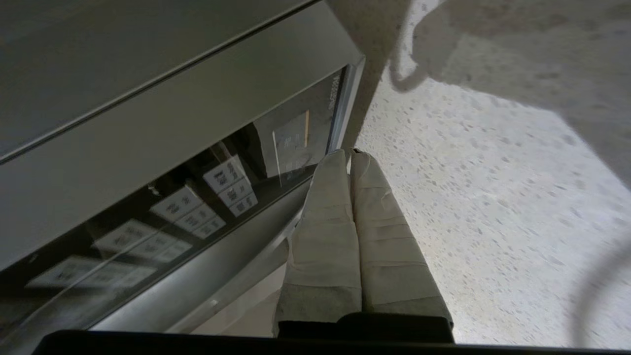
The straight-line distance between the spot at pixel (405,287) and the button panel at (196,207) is 92 mm.
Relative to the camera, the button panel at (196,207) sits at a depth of 133 mm.
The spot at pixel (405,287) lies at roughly 77 mm from the camera.
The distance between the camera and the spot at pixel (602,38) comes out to 85 mm.
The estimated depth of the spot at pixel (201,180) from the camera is 117 mm.
